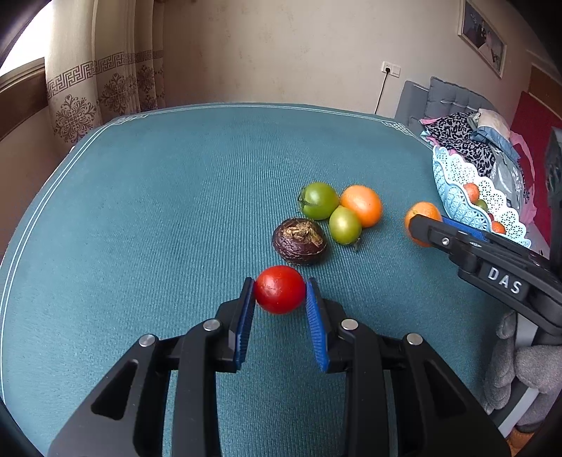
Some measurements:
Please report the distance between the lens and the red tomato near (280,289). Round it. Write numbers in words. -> eleven centimetres
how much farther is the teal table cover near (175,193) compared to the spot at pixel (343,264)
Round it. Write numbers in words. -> three centimetres
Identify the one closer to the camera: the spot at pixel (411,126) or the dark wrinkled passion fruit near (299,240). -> the dark wrinkled passion fruit near (299,240)
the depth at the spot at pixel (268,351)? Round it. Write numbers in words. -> twelve centimetres
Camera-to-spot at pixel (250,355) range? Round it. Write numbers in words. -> twelve centimetres
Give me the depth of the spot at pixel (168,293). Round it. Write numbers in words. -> thirteen centimetres
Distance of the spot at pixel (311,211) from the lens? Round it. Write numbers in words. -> eighteen centimetres
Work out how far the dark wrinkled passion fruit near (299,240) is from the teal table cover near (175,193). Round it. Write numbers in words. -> thirteen centimetres
